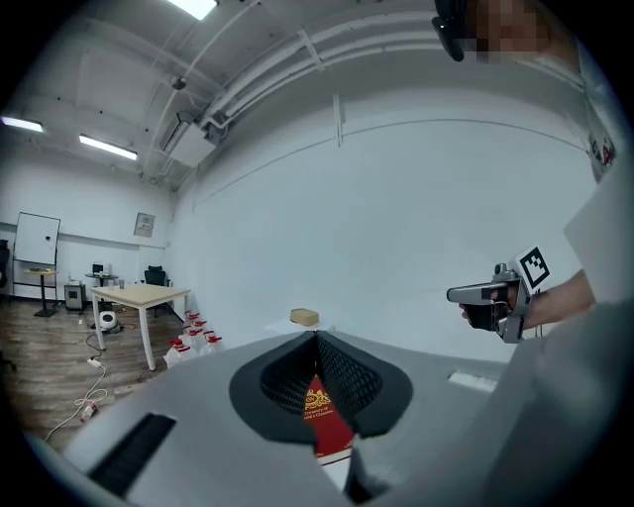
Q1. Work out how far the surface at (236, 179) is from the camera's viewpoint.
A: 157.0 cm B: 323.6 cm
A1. A

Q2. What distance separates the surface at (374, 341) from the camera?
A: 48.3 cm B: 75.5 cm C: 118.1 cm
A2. B

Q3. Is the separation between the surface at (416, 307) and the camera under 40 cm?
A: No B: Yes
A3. A

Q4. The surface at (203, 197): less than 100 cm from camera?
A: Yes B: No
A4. B

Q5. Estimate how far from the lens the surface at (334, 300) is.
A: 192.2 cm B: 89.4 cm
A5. B

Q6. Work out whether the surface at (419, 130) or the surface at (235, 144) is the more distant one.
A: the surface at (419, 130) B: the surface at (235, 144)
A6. B

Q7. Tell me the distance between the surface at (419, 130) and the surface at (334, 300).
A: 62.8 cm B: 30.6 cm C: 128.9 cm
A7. C

